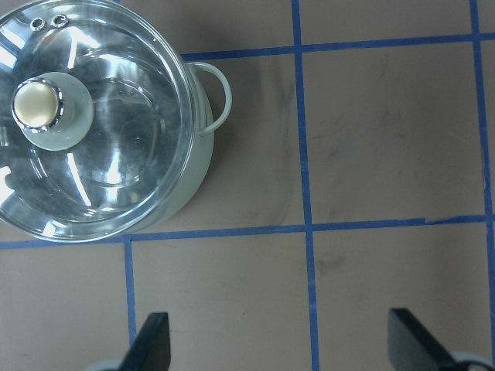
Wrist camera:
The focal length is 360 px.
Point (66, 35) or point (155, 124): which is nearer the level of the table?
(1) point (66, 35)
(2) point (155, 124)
2
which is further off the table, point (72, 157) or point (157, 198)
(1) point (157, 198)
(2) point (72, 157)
1
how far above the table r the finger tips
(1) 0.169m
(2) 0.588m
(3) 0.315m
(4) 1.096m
3
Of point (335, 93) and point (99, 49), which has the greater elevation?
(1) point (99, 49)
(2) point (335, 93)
1
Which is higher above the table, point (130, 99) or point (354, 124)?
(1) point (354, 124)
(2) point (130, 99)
2
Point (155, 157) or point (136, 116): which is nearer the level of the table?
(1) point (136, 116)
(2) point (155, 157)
2
